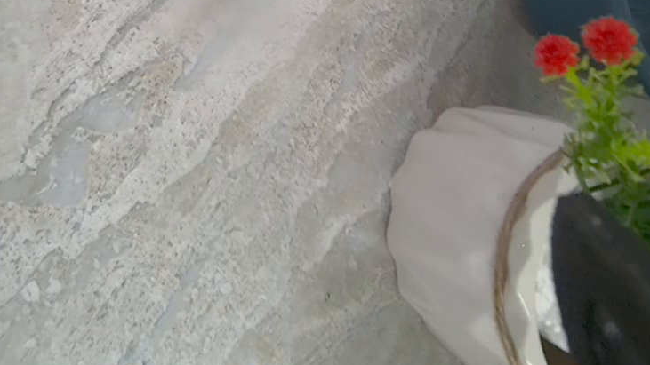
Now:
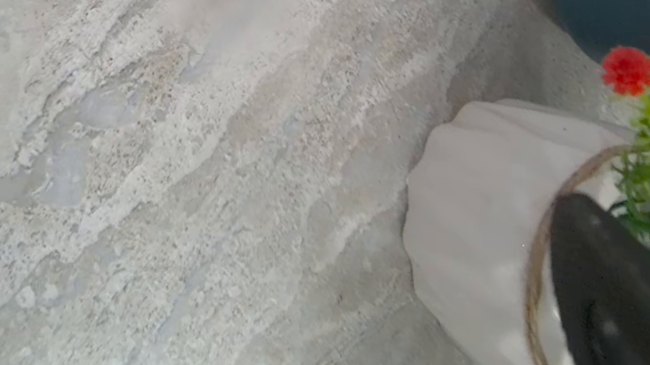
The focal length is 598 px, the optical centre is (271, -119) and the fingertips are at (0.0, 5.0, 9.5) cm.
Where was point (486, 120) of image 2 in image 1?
[464, 124]
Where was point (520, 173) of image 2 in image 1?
[491, 169]
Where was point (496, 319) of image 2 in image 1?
[469, 305]
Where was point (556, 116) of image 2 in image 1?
[526, 118]
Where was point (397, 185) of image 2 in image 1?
[381, 187]
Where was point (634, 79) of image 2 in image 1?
[558, 60]
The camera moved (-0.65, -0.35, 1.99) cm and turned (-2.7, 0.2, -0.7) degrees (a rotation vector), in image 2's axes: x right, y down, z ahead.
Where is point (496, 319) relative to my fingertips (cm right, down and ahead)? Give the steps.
Match in image 1: (469, 305)
Lens distortion: small
With the camera's turn undone = (469, 305) rotated by (2.7, -0.2, 0.7) degrees = (456, 266)
Parallax in y = 266 − 319 = -53 px
Pixels from centre = 266 − (-119) = 385 px
Depth = (focal length × move down − pixels from centre × move ahead) / parallax = (598 × (-0.35) − 385 × 1.99) / (-53) = (-209.3 − 766.15) / (-53) = -975.45 / (-53) = 18.4 cm
Right of the camera ≈ 7.0 cm
Down from the camera ≈ 12.6 cm
Offset = (right, down, depth) − fingertips = (7.0, 12.6, 18.4) − (0.0, 5.0, 9.5) = (7.0, 7.6, 8.9) cm
If I closed now, would that point be between the fingertips? no
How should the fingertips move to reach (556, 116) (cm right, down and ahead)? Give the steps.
Match in image 1: (526, 118)
Lens distortion: small
With the camera's turn undone = (526, 118) rotated by (2.7, -0.2, 0.7) degrees = (516, 89)
Parallax in x = 516 − 556 = -40 px
Pixels from centre = 516 − 271 = 245 px
Depth = (focal length × move right − pixels from centre × move ahead) / parallax = (598 × (-0.65) − 245 × 1.99) / (-40) = (-388.7 − 487.55) / (-40) = -876.25 / (-40) = 21.9 cm
Right of the camera ≈ 10.4 cm
Down from the camera ≈ 8.1 cm
Offset = (right, down, depth) − fingertips = (10.4, 8.1, 21.9) − (0.0, 5.0, 9.5) = (10.4, 3.1, 12.4) cm
If I closed now, would that point be between the fingertips? no
